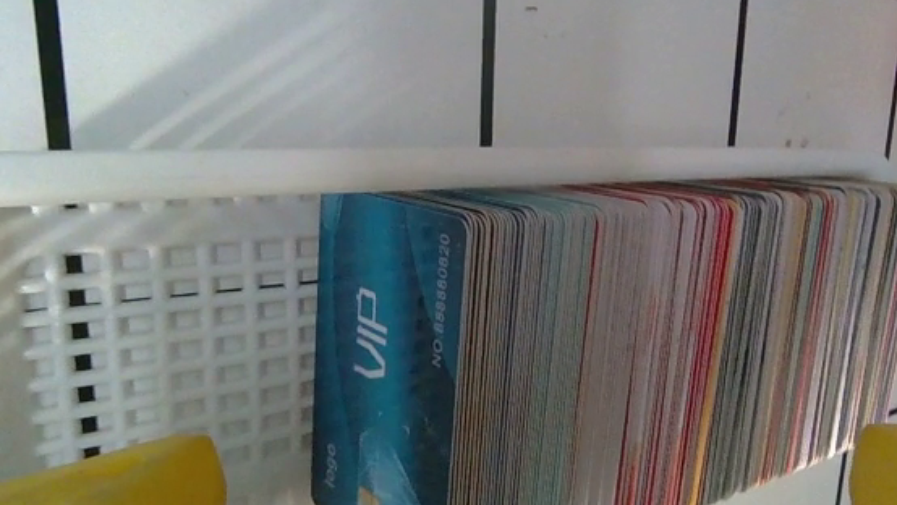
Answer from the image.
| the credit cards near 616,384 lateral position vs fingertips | right by 2 cm |
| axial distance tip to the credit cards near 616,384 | 5 cm |
